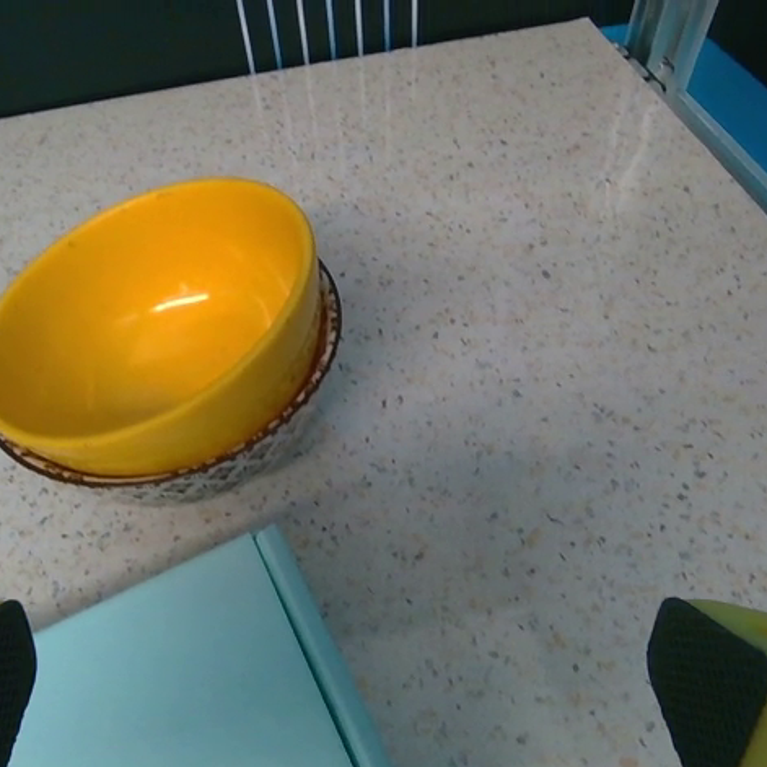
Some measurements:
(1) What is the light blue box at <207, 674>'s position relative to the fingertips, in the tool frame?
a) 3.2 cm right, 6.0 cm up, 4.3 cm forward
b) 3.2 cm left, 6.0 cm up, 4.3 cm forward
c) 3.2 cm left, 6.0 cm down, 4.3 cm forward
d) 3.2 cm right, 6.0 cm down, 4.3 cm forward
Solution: c) 3.2 cm left, 6.0 cm down, 4.3 cm forward
